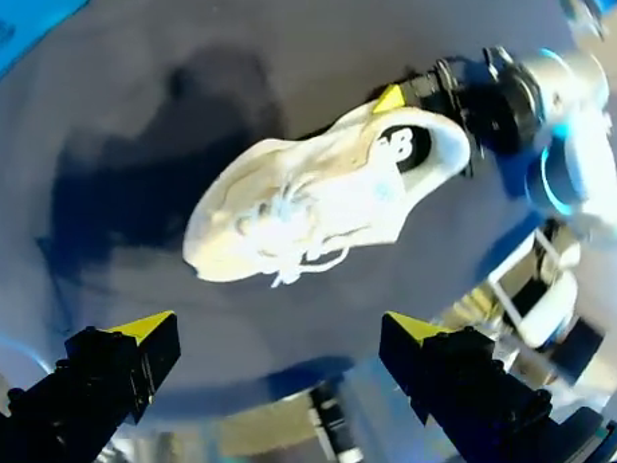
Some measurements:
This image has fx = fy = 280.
Q1. Which sits in front relative to the camera, the spot at pixel (441, 266) or the spot at pixel (337, 427)? Use a full sentence.
A1. Comparing how far the spot at pixel (441, 266) and the spot at pixel (337, 427) are from the camera, the nearer is the spot at pixel (441, 266).

Q2. i need the depth for the spot at pixel (242, 246)
Use a full sentence.
A2. The spot at pixel (242, 246) has a depth from the camera of 23.2 cm.

Q3. Looking at this photo, is the spot at pixel (146, 34) or the spot at pixel (413, 242) farther from where the picture was taken? Use a full sentence.
A3. Of the pair the spot at pixel (146, 34) and the spot at pixel (413, 242), the one farther out is the spot at pixel (413, 242).

Q4. What's the distance between the spot at pixel (388, 261) and the spot at pixel (337, 427)? Use a full sentence.
A4. The spot at pixel (388, 261) and the spot at pixel (337, 427) are 112.7 cm apart.

Q5. Report the depth value at the spot at pixel (317, 333). Use a full sentence.
A5. The spot at pixel (317, 333) has a depth from the camera of 39.3 cm.

Q6. Range to the spot at pixel (388, 261)? Use a full sentence.
A6. The camera is separated from the spot at pixel (388, 261) by 38.2 cm.

